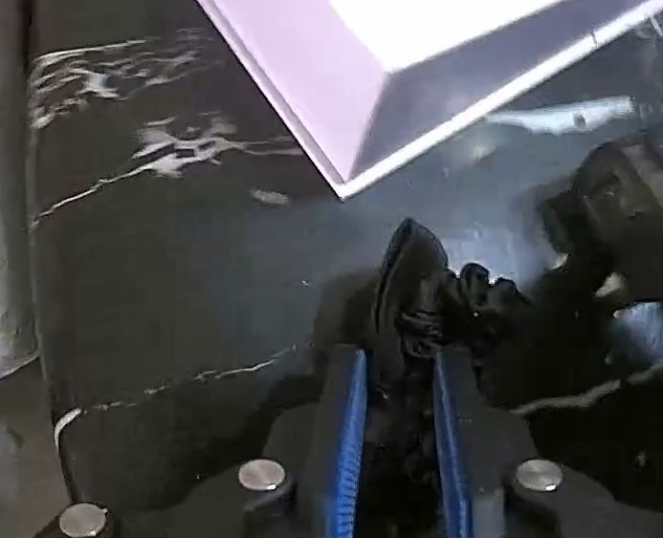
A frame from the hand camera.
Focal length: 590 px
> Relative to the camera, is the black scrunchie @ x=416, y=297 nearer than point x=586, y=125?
Yes.
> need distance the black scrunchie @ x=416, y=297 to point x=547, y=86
108 millimeters.
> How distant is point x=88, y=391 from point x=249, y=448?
48 millimeters.
